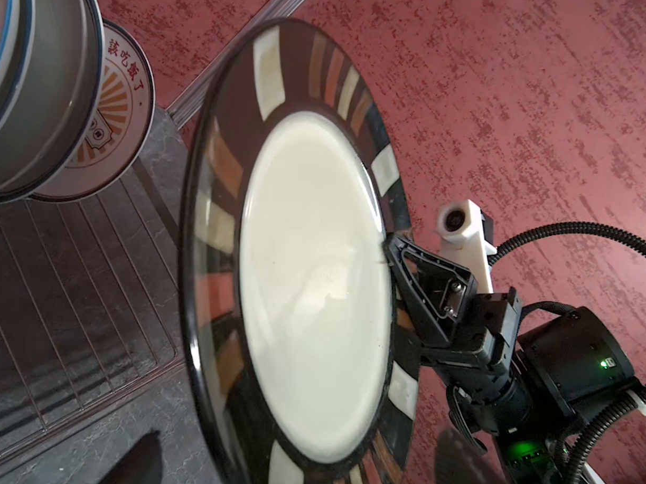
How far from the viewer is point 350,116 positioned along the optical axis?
0.660 feet

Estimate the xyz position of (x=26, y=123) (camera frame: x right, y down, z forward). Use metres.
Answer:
(-0.189, -0.071, 0.214)

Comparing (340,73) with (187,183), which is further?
(340,73)

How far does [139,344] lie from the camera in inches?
14.86

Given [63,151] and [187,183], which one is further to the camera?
[63,151]

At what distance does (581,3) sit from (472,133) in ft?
0.752

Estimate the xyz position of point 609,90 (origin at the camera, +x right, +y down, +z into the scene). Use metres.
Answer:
(0.437, -0.218, 0.582)

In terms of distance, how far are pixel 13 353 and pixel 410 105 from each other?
652 millimetres

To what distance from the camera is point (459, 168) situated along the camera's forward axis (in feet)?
2.123

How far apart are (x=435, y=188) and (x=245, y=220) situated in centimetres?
59.4

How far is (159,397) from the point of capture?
1.200 feet

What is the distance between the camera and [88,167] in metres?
0.335

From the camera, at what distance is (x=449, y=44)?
0.643 metres

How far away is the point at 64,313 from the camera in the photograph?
1.066 ft

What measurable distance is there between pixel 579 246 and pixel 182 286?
2.230 feet

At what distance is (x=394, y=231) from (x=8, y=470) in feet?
1.033

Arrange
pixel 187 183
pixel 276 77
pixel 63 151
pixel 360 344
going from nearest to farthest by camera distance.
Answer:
1. pixel 187 183
2. pixel 276 77
3. pixel 360 344
4. pixel 63 151

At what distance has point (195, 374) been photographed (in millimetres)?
83

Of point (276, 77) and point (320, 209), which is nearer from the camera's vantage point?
point (276, 77)

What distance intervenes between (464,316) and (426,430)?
506 mm

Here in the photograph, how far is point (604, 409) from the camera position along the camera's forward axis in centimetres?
28.9

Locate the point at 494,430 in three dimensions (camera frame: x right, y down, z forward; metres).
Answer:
(0.143, 0.149, 0.310)

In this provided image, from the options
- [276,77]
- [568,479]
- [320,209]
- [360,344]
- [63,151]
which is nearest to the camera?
[276,77]
